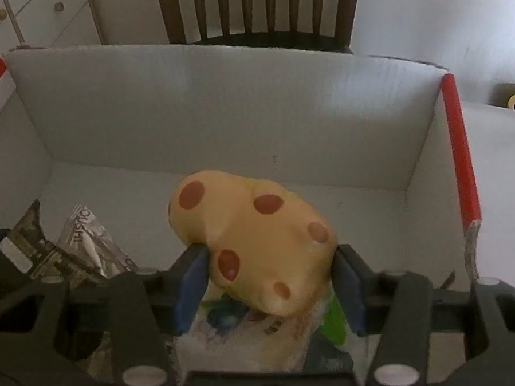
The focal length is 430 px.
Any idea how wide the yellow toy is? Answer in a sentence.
The physical width of the yellow toy comes out to 40 millimeters.
